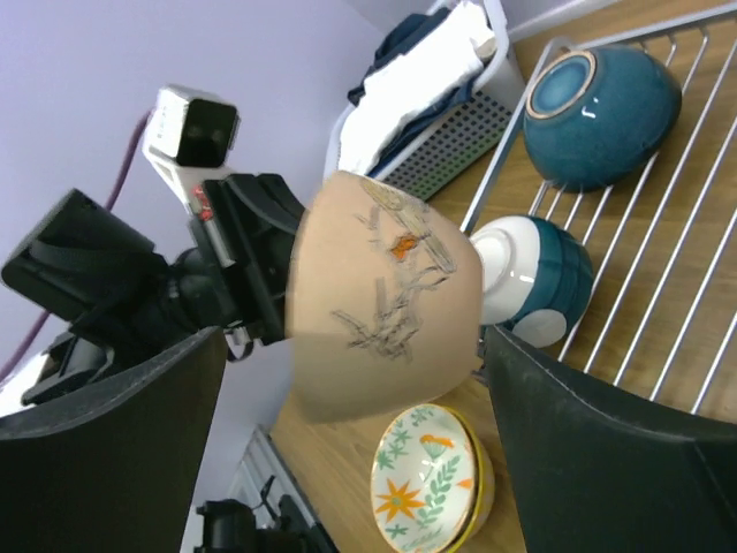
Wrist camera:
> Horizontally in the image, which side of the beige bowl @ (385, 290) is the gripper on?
left
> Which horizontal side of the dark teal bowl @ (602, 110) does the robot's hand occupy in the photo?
left
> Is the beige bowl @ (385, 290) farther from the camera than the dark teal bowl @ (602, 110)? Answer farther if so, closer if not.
closer
